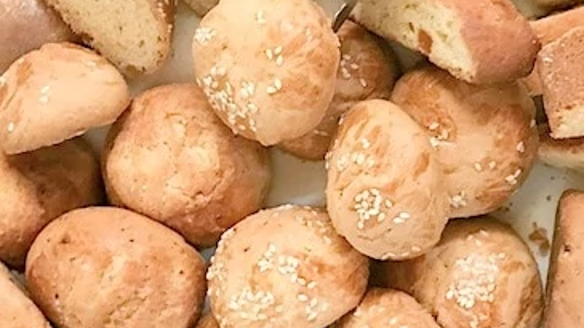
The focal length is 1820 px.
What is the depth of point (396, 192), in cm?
56.0
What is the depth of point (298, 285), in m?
0.576
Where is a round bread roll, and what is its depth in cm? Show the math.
Pixel: (184, 165)
Edge pixels: (116, 124), (256, 210)
Size in pixels = √((256 - 116)² + (210 - 124)²) = 164 px
Actual size ≈ 5.5 cm
Distance from the camera = focal length · actual size / size in pixels = 1820 · 5.5 / 164 = 61.0 cm
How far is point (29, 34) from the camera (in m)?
0.626
